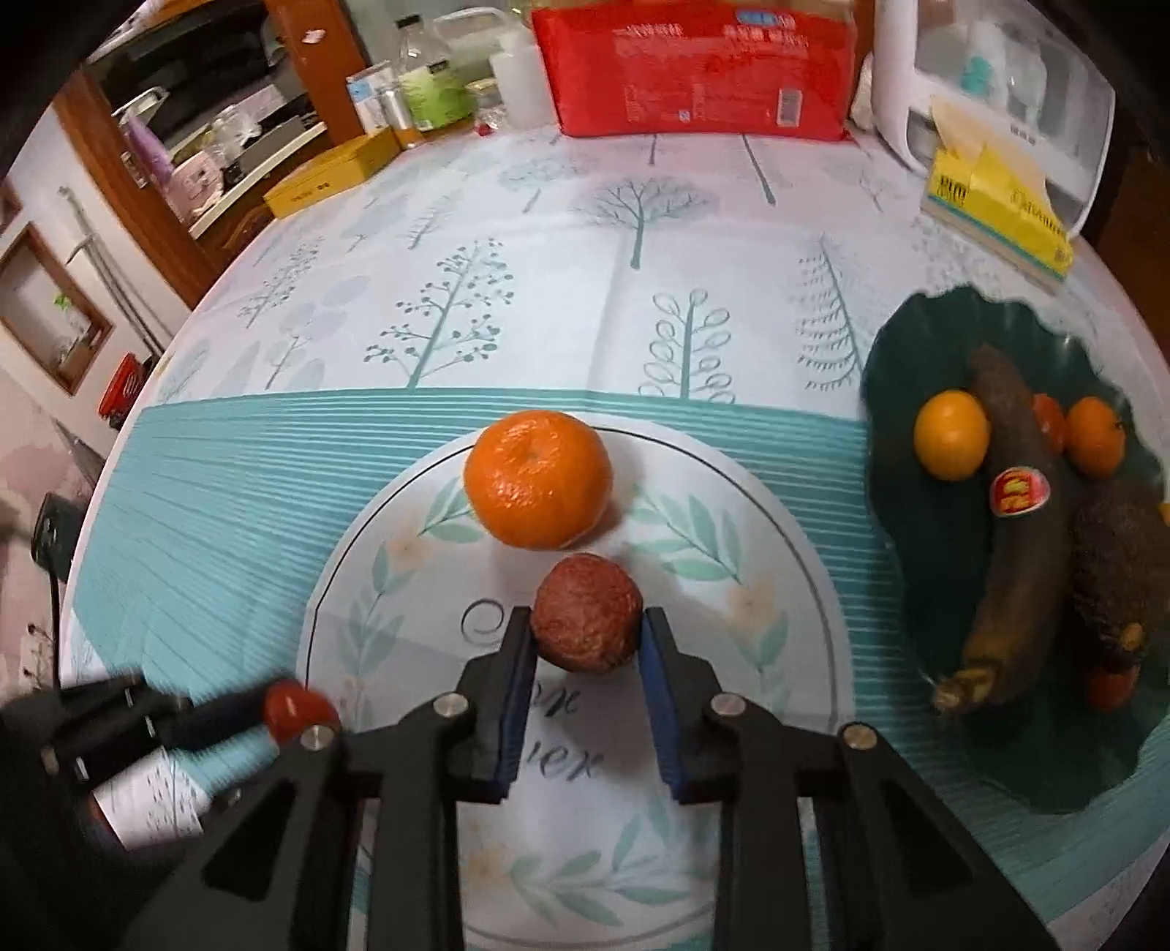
Question: If the rough reddish-brown round fruit at (586, 611) is pushed straight away from the tomato at (287, 701), which way does the rough reddish-brown round fruit at (586, 611) slide in the image, right or left?
Options: left | right
Answer: right

Question: Bucketing x into two bins where bin 0 is the right half, which does the yellow box at (329, 176) fall in, column 0 or column 1?
Options: column 0 | column 1
Answer: column 1

